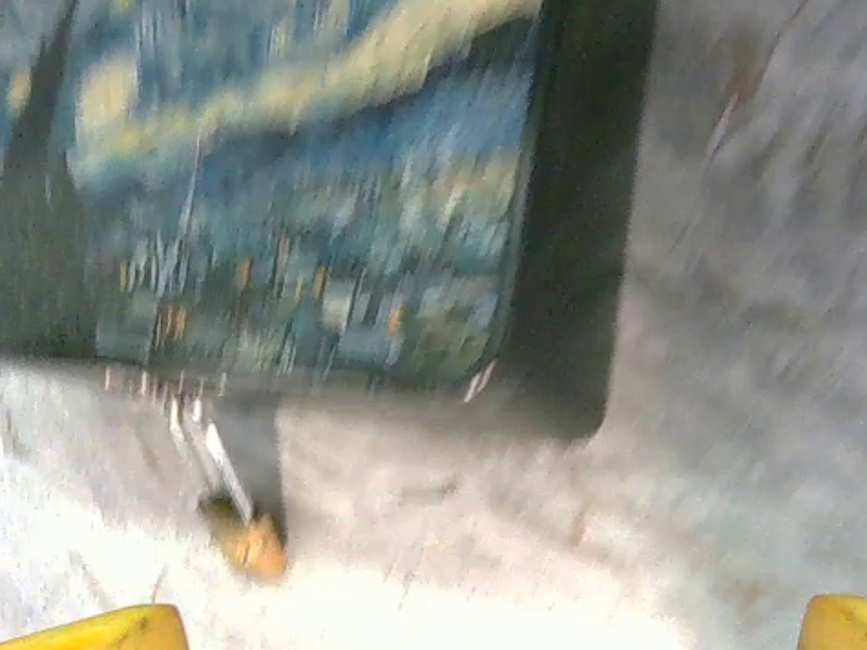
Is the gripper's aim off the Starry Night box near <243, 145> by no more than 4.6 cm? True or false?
false
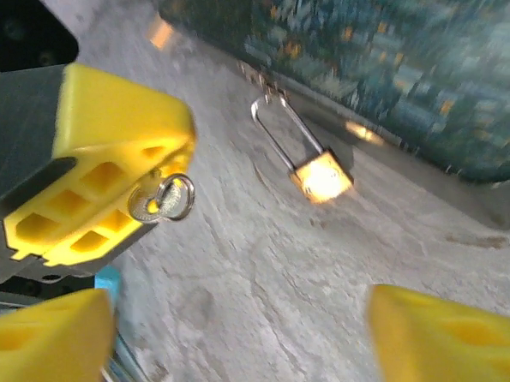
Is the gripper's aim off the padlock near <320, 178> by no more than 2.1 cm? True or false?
false
